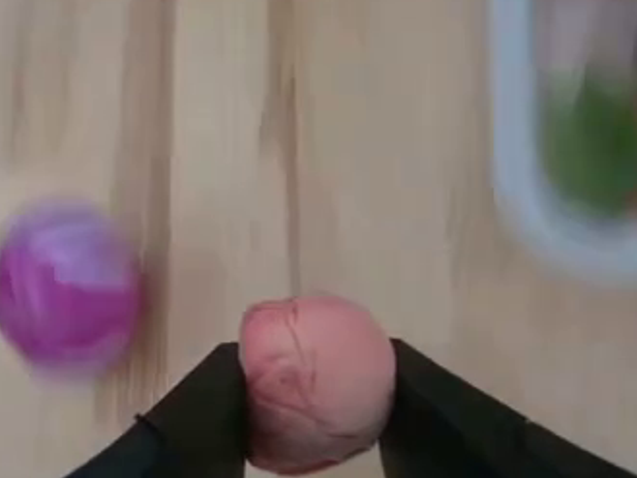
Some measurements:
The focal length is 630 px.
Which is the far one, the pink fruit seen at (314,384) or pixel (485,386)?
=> pixel (485,386)
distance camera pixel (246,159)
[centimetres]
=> 22.0
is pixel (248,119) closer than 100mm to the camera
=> No.
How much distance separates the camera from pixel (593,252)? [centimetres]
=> 18.8
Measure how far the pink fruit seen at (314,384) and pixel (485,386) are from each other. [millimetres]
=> 108
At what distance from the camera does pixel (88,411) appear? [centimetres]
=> 20.8
